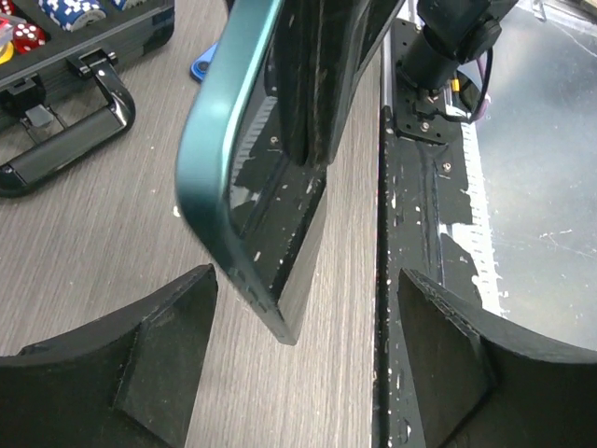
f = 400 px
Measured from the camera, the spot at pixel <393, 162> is 45 cm away.
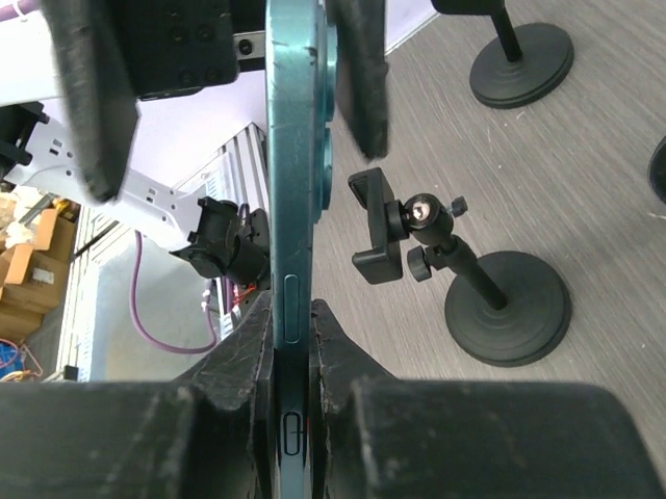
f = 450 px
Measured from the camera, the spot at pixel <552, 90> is 51 cm away.
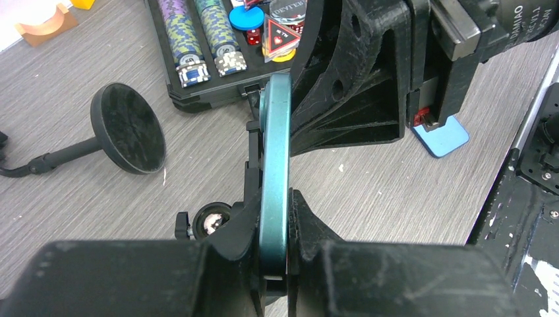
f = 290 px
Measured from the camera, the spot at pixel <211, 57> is 39 cm away.
